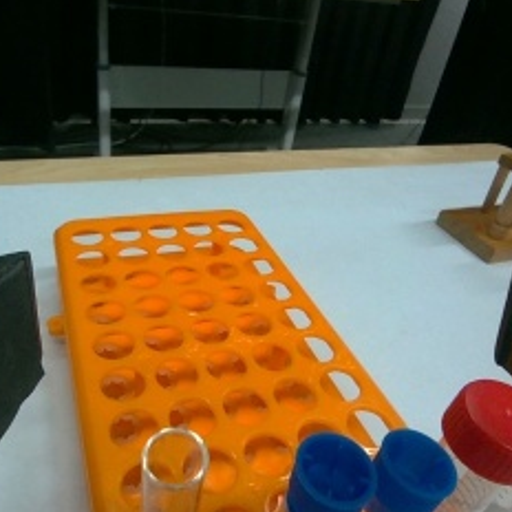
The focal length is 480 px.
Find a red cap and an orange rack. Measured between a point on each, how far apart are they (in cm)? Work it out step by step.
Red cap: at (497, 433), depth: about 10.1 cm
Orange rack: at (210, 354), depth: about 21.4 cm
Gap across the image: about 6.4 cm
Depth gap = 21.4 - 10.1 = 11.3 cm
Total distance = sqrt(gap across the image^2 + depth gap^2) = sqrt(6.4^2 + 11.3^2) = 13.0 cm
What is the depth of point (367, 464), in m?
0.098
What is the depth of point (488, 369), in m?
0.298
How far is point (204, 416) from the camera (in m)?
0.190
